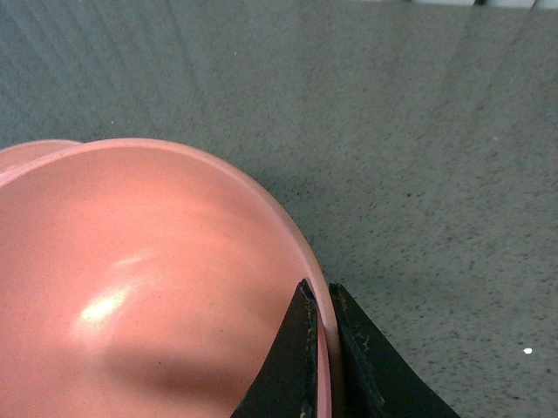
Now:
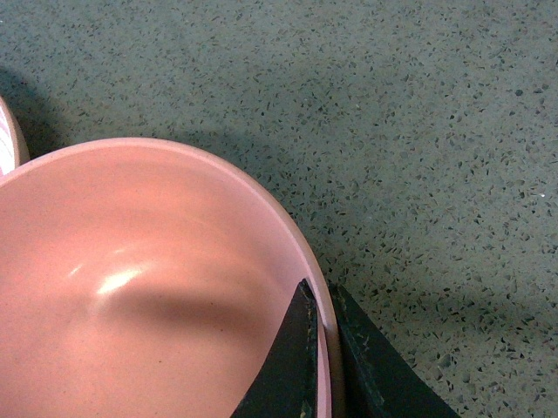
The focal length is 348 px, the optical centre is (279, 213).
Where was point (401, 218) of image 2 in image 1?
[334, 257]
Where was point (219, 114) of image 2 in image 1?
hidden
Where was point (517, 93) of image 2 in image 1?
[406, 195]
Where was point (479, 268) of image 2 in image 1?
[373, 287]
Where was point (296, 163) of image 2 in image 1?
hidden
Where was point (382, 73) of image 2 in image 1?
[334, 177]
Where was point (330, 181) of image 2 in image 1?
hidden
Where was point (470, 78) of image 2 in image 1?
[382, 185]
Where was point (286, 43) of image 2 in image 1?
[282, 153]
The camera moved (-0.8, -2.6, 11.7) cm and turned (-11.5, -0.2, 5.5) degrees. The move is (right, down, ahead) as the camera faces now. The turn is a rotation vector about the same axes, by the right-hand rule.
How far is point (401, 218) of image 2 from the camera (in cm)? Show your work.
Same point in image 1: (334, 257)
Lens distortion: small
Corrected for the turn = (334, 257) rotated by (11.5, 0.2, -5.5) degrees = (336, 181)
Disparity in x = 336 - 401 = -65 px
Pixels from centre = 336 - 279 = 57 px
Depth = (focal length * move right - pixels from centre * move ahead) / disparity = (348 * (-0.8) - 57 * 11.7) / (-65) = (-278.4 - 666.9) / (-65) = -945.3 / (-65) = 14.5 cm
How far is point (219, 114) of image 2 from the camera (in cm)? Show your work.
Same point in image 1: hidden, so can't triangulate
Depth by eye ≈ 17.6 cm
